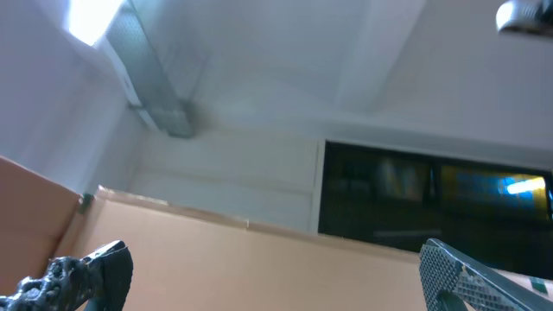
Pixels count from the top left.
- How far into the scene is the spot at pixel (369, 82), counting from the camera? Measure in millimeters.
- 2100 mm
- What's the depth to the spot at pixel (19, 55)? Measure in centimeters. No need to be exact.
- 193 cm
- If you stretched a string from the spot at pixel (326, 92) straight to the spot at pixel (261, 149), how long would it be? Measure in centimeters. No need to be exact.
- 81 cm
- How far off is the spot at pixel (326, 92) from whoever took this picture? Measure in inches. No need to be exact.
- 97 in
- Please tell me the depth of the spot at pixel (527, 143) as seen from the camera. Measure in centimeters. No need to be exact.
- 249 cm
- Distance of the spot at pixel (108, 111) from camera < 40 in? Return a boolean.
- False
